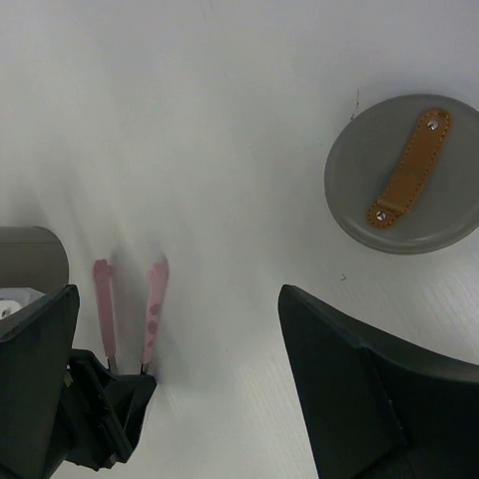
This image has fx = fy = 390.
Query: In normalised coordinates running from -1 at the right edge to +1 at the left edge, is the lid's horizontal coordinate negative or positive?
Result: Negative
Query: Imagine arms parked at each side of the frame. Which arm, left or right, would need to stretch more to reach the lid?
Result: Left
